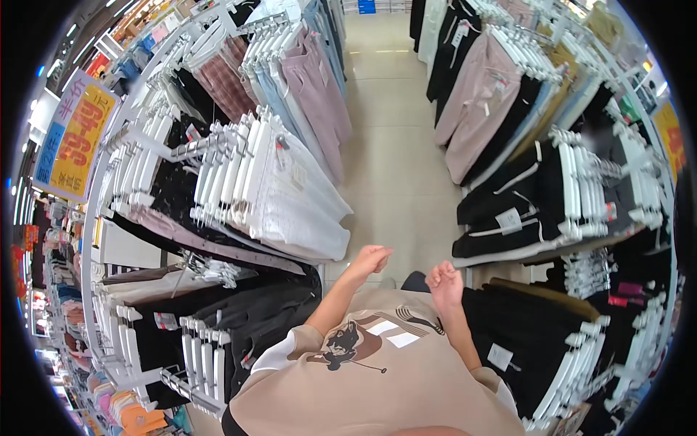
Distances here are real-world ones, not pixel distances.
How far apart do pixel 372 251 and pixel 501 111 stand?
77.6 centimetres

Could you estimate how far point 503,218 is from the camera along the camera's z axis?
648mm

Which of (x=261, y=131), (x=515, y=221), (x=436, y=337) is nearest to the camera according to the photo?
(x=436, y=337)

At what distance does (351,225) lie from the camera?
5.216 ft

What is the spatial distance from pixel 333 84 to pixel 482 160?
96.2cm

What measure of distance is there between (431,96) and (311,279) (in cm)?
163.6

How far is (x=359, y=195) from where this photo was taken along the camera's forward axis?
5.509ft

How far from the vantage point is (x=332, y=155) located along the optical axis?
1.230 metres

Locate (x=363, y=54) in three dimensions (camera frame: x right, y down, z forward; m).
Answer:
(0.146, -1.785, 1.947)

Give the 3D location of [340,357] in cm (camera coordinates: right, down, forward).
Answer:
(-1.3, 19.1, 26.5)

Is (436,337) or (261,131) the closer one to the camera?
(436,337)

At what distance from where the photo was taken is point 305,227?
0.703m

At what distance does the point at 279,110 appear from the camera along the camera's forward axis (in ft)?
2.656

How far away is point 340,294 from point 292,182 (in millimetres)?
347

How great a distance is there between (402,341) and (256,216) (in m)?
0.394

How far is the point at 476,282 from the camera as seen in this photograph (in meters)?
1.316

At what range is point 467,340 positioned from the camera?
402 millimetres

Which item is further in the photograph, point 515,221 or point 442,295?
point 515,221

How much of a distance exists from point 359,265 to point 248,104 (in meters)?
0.927

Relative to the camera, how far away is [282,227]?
56.1 centimetres

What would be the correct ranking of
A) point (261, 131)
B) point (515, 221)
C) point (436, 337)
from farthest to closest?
point (515, 221) > point (261, 131) > point (436, 337)

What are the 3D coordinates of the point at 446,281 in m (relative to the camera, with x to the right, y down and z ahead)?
(0.232, 0.150, 0.485)
